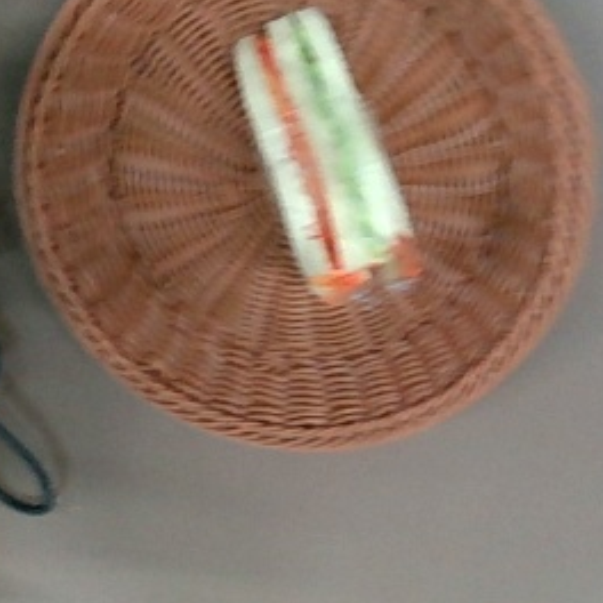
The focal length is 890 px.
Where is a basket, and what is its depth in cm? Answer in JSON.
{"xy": [151, 316], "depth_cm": 51.9}
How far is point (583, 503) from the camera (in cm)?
55.8
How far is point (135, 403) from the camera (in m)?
0.575
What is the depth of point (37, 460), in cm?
60.2
